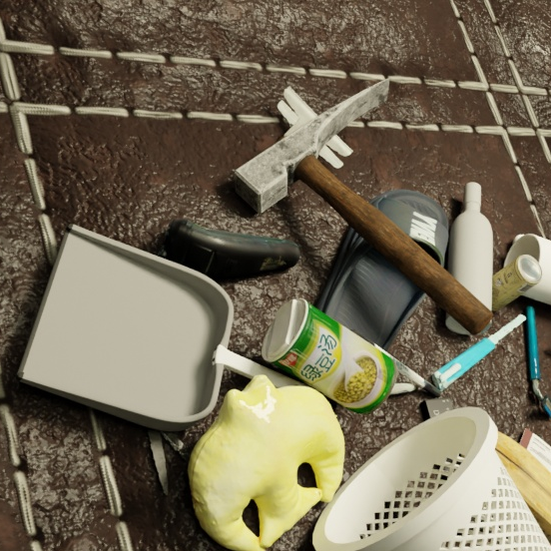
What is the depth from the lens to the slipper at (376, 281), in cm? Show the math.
Opposite edges: (426, 195), (343, 325)
True span parallel to the image plane ≈ 16.7 cm
Apparent span = sqrt((426 - 343)^2 + (325 - 195)^2) = 154 px
Focal length ≈ 920 px
Depth = focal length * true span / apparent span = 920 * 16.7 / 154 = 99.8 cm
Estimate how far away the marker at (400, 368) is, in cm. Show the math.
Opposite edges: (372, 345), (439, 394)
True span parallel to the image plane ≈ 8.7 cm
Apparent span = sqrt((439 - 372)^2 + (394 - 345)^2) = 83 px
Depth = focal length * true span / apparent span = 920 * 8.7 / 83 = 96.4 cm
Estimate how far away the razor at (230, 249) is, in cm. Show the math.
Opposite edges: (163, 239), (295, 265)
True span parallel to the image plane ≈ 13.5 cm
Apparent span = sqrt((295 - 163)^2 + (265 - 239)^2) = 135 px
Depth = focal length * true span / apparent span = 920 * 13.5 / 135 = 92.0 cm
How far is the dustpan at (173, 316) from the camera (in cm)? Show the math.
Opposite edges: (44, 291), (296, 384)
True span parallel to the image plane ≈ 24.6 cm
Apparent span = sqrt((296 - 44)^2 + (384 - 291)^2) = 269 px
Depth = focal length * true span / apparent span = 920 * 24.6 / 269 = 84.1 cm
